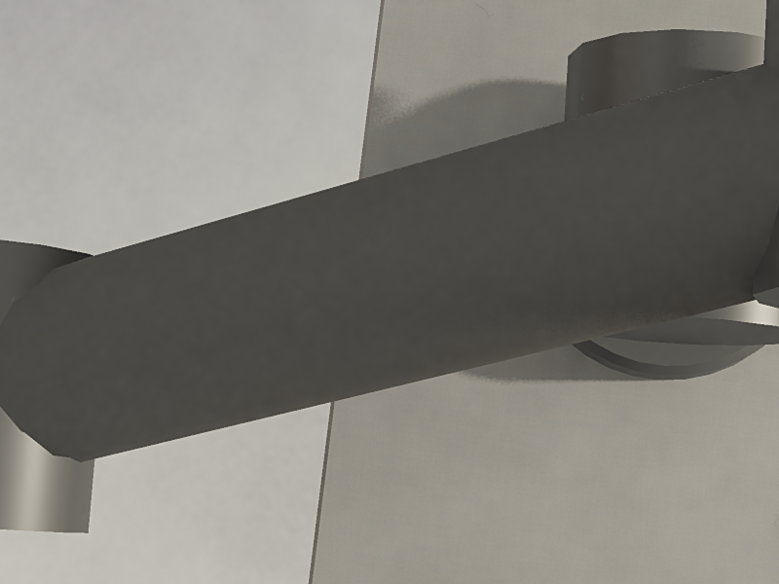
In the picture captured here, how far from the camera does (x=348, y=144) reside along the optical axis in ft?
5.698

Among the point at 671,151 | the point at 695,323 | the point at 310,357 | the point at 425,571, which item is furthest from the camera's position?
the point at 425,571

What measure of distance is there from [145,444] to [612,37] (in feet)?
0.801

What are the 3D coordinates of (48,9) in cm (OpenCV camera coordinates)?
(-32.7, -27.1, 177.3)

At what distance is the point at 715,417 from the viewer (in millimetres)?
853

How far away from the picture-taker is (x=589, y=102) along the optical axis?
73.7 cm

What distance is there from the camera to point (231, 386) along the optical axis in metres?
0.689

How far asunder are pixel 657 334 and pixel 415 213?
0.524ft

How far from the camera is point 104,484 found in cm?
171.3

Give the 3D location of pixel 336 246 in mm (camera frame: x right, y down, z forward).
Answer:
(-19, -16, 664)

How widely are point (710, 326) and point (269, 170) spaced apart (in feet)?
3.436

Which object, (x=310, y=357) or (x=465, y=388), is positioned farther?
(x=465, y=388)

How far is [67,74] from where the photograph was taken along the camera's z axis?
1764mm

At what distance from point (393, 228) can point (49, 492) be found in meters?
0.183

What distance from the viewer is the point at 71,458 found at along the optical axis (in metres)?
0.736

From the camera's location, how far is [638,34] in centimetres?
72.3

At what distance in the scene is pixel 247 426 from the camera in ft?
5.611

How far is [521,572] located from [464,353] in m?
0.216

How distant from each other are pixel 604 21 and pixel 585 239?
27.7 cm

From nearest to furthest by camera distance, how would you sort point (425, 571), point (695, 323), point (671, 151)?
point (671, 151), point (695, 323), point (425, 571)

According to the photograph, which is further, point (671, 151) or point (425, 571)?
point (425, 571)

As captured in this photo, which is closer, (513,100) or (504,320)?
(504,320)

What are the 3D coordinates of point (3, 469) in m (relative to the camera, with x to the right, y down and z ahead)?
(-0.149, 0.068, 0.714)
